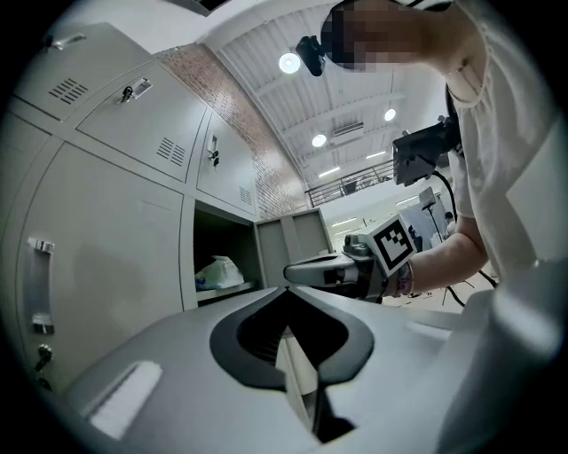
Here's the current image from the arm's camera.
| distance from camera to the spot at (309, 181) (metres) | 5.47 |
| distance from camera to the bag at (219, 272) (metres) | 0.34 |
| distance from camera to the spot at (335, 267) (metres) | 0.17 |
| distance from camera to the spot at (282, 129) (metres) | 3.71 |
| distance from camera to the spot at (181, 229) (metres) | 0.23 |
